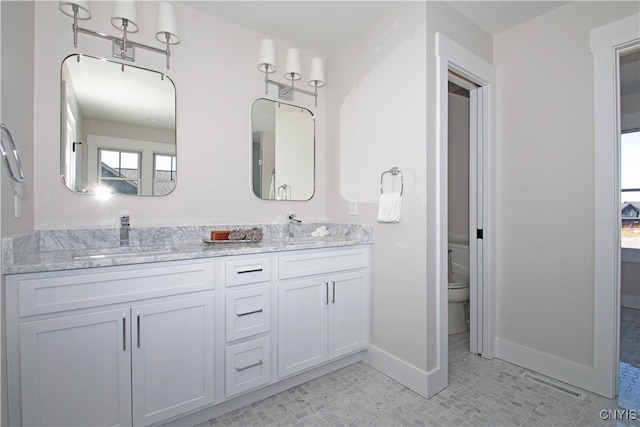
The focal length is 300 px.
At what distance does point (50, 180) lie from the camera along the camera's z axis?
5.38 feet

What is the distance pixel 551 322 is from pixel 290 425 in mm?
1806

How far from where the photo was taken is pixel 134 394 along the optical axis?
137 cm

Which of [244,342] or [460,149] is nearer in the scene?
[244,342]

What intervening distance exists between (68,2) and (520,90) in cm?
282

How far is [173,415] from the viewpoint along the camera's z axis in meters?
1.46

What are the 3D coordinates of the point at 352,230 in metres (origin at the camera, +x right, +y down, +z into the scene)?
(0.26, 0.13, 2.38)

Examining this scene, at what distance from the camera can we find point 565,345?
6.42 ft

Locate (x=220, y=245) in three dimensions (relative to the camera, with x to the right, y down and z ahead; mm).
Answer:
(-629, 202, 1908)

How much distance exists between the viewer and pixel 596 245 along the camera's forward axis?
1808 millimetres

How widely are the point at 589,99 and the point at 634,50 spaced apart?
304 mm

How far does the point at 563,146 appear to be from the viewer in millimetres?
1975

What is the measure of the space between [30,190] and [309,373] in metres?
1.89

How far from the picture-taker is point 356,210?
7.73 feet

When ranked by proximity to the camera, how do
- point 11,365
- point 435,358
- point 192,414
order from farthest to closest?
point 435,358 → point 192,414 → point 11,365

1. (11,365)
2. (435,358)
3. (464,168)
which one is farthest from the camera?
(464,168)

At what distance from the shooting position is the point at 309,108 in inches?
104

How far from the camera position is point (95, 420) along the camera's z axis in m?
1.29

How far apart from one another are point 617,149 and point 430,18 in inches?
52.5

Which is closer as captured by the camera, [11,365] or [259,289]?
[11,365]

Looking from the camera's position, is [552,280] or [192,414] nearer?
[192,414]

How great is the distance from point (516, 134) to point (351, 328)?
6.05 feet

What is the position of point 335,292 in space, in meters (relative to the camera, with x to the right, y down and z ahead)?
(0.11, 0.54, 2.05)
